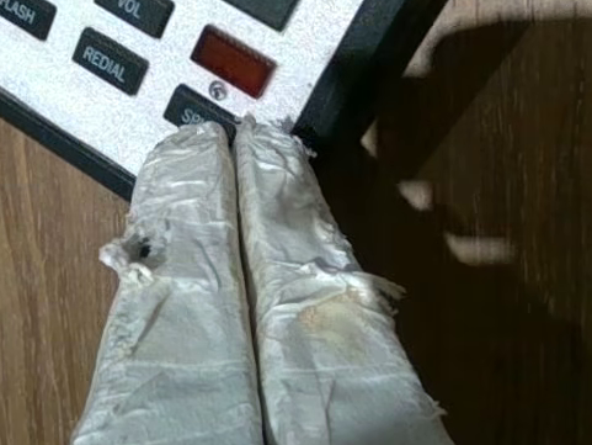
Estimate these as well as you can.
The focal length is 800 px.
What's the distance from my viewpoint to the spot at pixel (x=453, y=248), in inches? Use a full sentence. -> From the lens, the spot at pixel (x=453, y=248) is about 6.9 inches away.
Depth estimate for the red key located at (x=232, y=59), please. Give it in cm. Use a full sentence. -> Seen from the camera, the red key located at (x=232, y=59) lies at a depth of 13.9 centimetres.
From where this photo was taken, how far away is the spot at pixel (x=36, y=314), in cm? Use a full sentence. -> From the viewpoint of this photo, the spot at pixel (x=36, y=314) is 20.3 centimetres away.
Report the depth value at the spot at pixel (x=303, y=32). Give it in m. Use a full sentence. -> From where the picture was taken, the spot at pixel (x=303, y=32) is about 0.134 metres away.
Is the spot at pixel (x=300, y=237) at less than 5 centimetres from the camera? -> no
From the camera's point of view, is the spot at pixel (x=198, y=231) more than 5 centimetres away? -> yes
